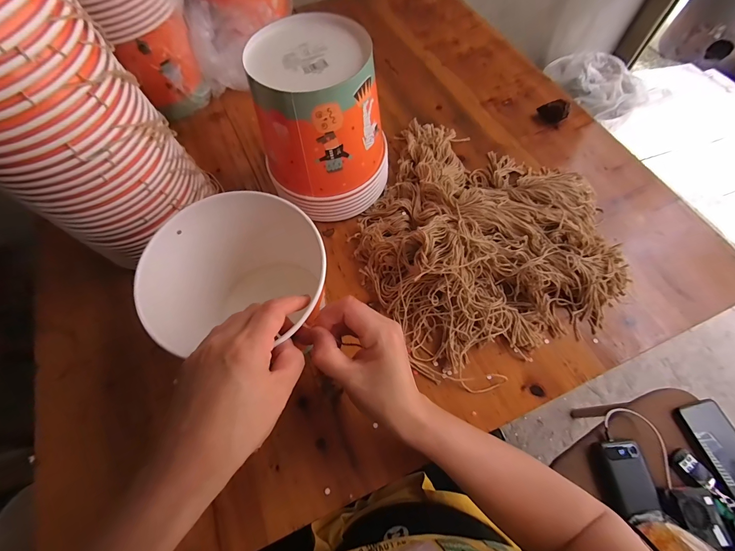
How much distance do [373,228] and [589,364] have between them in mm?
300

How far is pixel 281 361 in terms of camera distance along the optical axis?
236 millimetres

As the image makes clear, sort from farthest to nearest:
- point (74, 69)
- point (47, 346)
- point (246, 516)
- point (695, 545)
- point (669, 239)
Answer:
point (695, 545), point (669, 239), point (47, 346), point (246, 516), point (74, 69)

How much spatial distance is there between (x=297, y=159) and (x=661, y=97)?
3.763 ft

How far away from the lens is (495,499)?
0.936ft

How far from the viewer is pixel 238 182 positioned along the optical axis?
49.4 cm

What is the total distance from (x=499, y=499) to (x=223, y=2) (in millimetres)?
763

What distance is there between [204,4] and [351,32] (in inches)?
13.30

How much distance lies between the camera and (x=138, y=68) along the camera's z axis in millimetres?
472

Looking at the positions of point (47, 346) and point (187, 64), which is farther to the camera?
point (187, 64)

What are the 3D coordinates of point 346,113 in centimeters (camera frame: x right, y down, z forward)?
(-2.2, -16.6, 33.2)

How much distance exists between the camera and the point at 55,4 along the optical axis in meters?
0.238

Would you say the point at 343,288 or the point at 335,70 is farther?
the point at 343,288

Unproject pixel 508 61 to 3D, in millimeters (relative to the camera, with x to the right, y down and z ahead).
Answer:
(257, -391, 590)

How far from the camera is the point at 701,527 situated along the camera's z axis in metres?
0.500

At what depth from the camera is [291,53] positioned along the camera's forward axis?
13.32 inches

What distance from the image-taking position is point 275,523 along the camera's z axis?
318mm

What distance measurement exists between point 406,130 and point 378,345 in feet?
1.280

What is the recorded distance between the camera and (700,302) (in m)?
0.386

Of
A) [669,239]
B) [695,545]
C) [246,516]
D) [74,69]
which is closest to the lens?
[74,69]

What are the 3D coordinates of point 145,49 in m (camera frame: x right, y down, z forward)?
(-0.311, -0.317, 0.453)

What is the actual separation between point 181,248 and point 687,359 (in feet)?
4.629

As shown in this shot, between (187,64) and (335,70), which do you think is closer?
(335,70)
